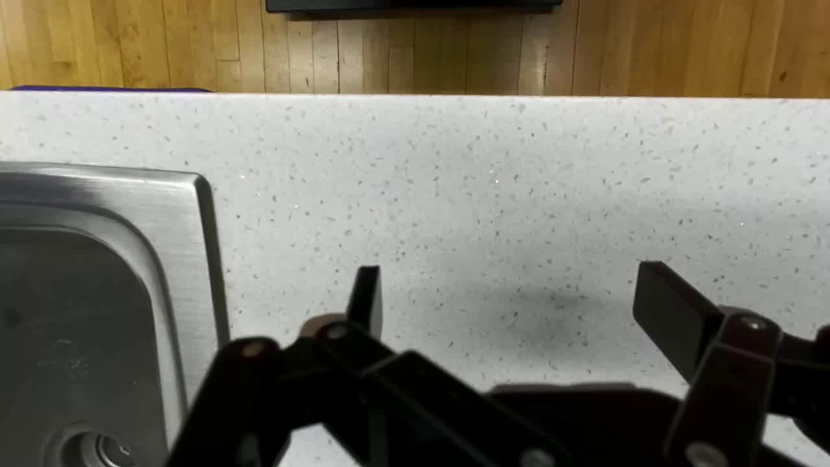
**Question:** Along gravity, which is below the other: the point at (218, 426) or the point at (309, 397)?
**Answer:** The point at (309, 397)

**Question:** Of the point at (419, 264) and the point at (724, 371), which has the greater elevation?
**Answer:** The point at (724, 371)

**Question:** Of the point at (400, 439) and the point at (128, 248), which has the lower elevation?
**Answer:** The point at (128, 248)

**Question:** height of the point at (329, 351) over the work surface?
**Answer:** 15.4cm

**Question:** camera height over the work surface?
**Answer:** 24.8cm

